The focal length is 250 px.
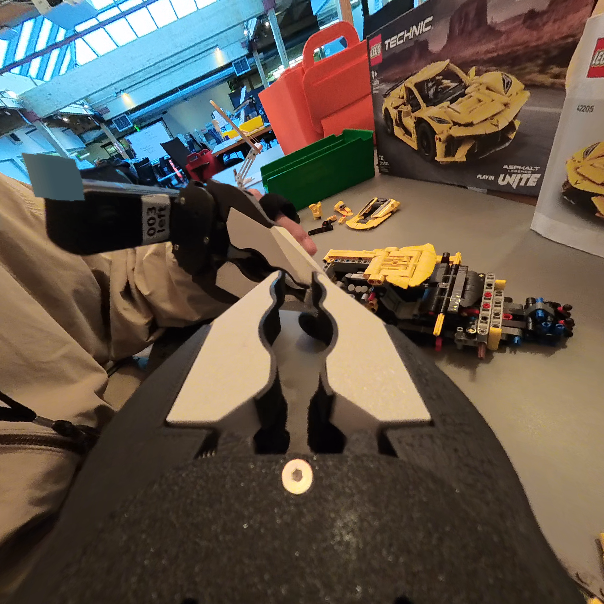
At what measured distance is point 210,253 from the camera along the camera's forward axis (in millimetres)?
208

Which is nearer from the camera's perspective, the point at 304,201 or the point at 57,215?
the point at 57,215

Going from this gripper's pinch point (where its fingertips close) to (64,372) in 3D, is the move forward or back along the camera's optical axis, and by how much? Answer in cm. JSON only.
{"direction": "forward", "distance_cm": 13.1}

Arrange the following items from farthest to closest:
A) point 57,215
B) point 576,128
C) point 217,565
point 576,128
point 57,215
point 217,565

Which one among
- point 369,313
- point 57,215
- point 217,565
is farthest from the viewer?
point 57,215

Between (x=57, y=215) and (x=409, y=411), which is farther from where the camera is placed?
(x=57, y=215)

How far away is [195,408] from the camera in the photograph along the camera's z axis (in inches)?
2.61

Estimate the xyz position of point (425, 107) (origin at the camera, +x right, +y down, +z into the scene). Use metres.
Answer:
(0.222, -0.350, 0.455)

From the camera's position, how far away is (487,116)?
1.220 ft

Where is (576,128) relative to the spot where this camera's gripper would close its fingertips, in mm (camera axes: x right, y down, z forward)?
(257, -147, 84)

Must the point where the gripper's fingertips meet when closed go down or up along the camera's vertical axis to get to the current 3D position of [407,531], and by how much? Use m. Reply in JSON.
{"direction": "down", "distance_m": 0.054}

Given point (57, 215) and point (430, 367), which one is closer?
point (430, 367)

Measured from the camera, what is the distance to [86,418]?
10.67 inches

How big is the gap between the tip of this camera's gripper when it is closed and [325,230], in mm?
397

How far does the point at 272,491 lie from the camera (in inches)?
1.87

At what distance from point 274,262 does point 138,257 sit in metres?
0.28

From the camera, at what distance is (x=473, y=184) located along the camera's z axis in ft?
1.45

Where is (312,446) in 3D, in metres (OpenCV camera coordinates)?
(0.009, 0.126, 0.221)

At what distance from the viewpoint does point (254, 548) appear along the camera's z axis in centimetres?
4.1

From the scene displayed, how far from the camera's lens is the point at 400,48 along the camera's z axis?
0.45 m

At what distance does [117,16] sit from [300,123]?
6.19 meters

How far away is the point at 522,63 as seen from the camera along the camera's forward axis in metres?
0.31

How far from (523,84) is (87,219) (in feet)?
1.62

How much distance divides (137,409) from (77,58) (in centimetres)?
762.3

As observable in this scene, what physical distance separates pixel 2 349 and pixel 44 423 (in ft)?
0.27

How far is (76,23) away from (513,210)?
5764 mm

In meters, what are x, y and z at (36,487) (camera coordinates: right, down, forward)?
(-0.228, 0.159, 0.218)
